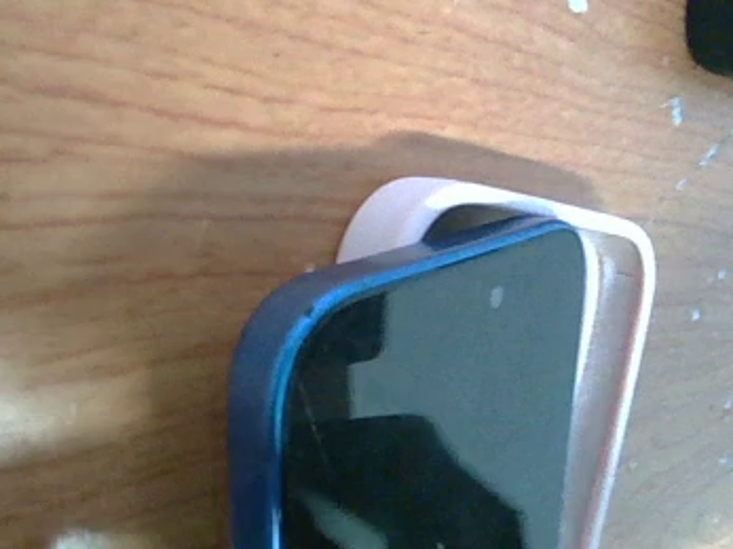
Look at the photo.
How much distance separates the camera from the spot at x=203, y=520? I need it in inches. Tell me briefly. 4.2 in from the camera.
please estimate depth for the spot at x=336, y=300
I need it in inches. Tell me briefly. Around 3.5 in.
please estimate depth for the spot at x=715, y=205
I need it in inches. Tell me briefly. Depth: 8.4 in.
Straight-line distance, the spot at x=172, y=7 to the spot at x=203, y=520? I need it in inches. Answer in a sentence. I'd say 2.5 in.
